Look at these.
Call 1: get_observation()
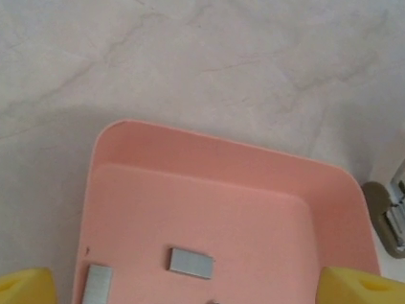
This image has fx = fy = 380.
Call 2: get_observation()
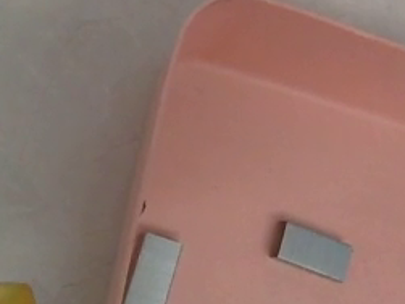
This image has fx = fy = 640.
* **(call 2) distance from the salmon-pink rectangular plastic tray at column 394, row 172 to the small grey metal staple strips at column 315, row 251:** 0.049 metres
